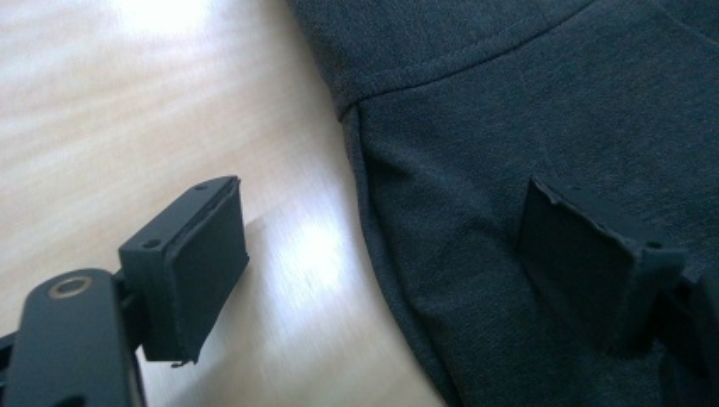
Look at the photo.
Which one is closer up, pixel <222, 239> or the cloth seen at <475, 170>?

pixel <222, 239>

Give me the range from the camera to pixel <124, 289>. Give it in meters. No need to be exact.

0.07

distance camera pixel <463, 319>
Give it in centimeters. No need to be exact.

11

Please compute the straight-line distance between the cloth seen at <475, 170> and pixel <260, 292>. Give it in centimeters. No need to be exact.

9

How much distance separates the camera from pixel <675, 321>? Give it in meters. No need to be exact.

0.06

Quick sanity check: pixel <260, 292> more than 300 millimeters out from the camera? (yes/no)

no

